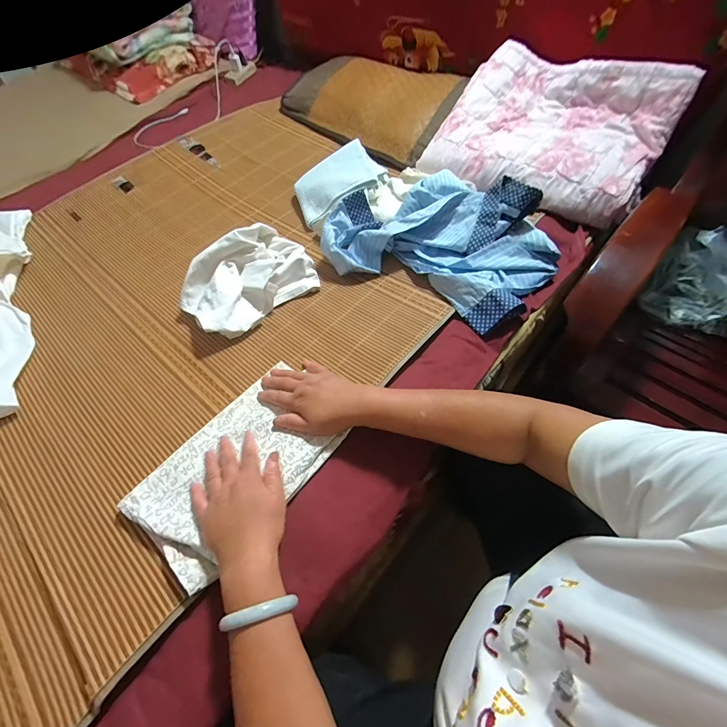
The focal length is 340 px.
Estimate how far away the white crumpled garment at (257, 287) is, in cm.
62.3
